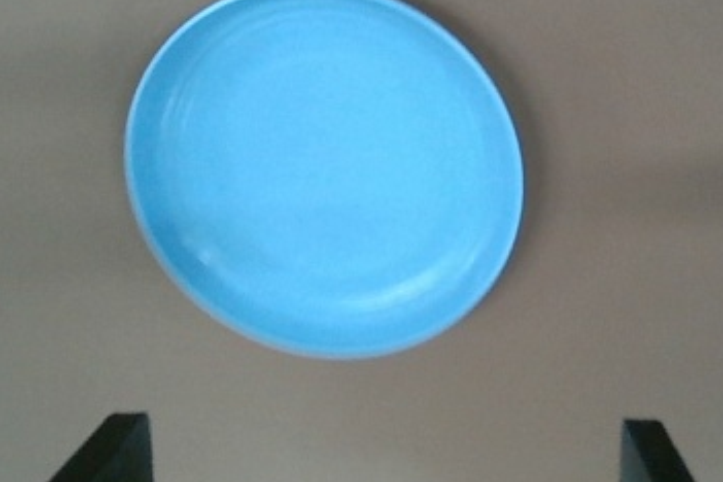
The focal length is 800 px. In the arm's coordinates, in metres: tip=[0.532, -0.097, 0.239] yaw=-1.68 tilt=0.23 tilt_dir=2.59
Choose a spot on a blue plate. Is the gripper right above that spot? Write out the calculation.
Blue plate: pixel (324, 165)
Spot straight below the gripper: (467, 112)
Gap right in the picture ~ -0.074 m
Gap up in the picture ~ -0.030 m
Picture right, in the arm's axes = (cos(yaw), sin(yaw)) = (cos(-1.68), sin(-1.68)) = (-0.109, -0.994)
Picture up, in the arm's axes = (-sin(yaw), cos(yaw)) = (0.994, -0.109)
Move = gap right * picture right + gap up * picture up = -0.074 * (-0.109, -0.994) + (-0.030) * (0.994, -0.109) = (-0.022, 0.077) m
Target = tip + move = (0.532, -0.097) + (-0.022, 0.077) = (0.510, -0.020) m
Distance to move = sqrt((-0.022)**2 + 0.077**2) = 0.080 m
Lined up (within 0.02 m)? 0.080 >= 0.02, so no
